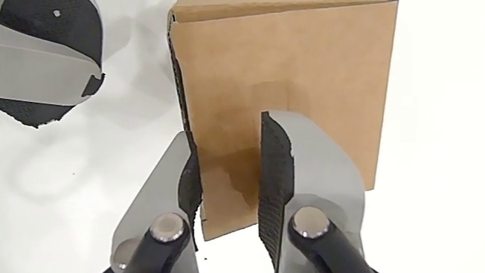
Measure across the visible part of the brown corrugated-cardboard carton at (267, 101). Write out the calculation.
Real size ~ 7.9 cm
Opposite edges: (183, 116), (387, 81)
Size in the image = sqrt((387 - 183)**2 + (116 - 81)**2) = 207 px
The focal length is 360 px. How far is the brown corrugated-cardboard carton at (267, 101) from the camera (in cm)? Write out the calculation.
Depth = focal length * real size / size in the image = 360 * 7.9 / 207 = 13.7 cm
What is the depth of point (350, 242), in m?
0.084
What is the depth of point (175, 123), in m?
0.224
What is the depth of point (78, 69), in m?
0.130
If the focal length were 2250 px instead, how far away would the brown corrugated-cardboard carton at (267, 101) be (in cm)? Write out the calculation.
Depth = focal length * real size / size in the image = 2250 * 7.9 / 207 = 85.9 cm
